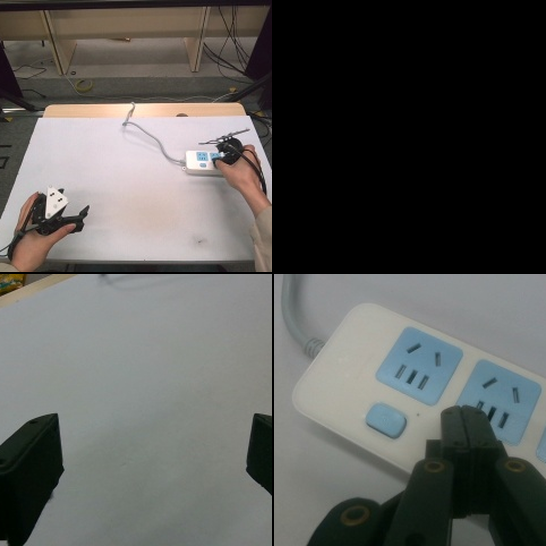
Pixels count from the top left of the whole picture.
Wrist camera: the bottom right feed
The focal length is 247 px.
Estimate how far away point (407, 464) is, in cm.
10.9
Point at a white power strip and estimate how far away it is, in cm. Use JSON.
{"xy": [427, 428], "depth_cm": 11.3}
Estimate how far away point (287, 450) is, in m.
0.140
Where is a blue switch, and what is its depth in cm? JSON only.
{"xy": [386, 420], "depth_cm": 11.3}
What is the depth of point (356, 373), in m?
0.121
